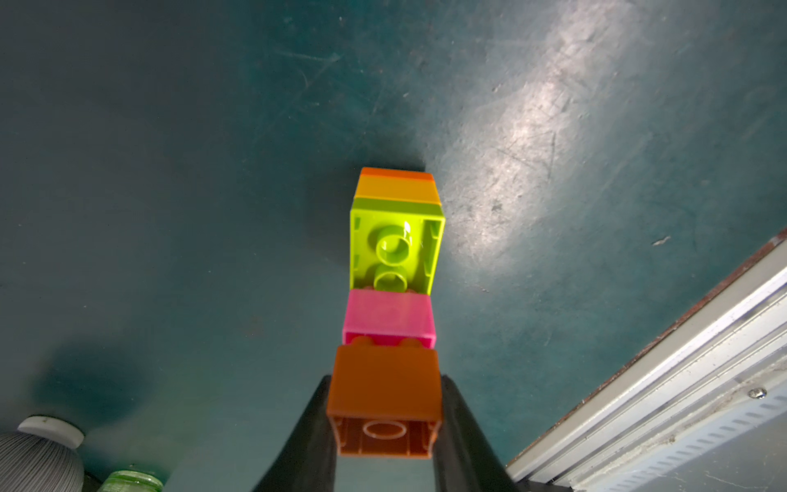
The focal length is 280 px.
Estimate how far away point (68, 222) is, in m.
0.14
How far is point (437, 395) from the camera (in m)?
0.08
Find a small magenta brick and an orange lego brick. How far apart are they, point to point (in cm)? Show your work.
Small magenta brick: at (386, 316), depth ~ 9.5 cm
Orange lego brick: at (383, 412), depth ~ 7.6 cm
Difference across the image ~ 2.0 cm
Depth difference = 9.5 - 7.6 = 1.9 cm
Straight-line distance = sqrt(difference across the image**2 + depth difference**2) = sqrt(2.0**2 + 1.9**2) = 2.8 cm
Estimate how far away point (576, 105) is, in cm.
11.0
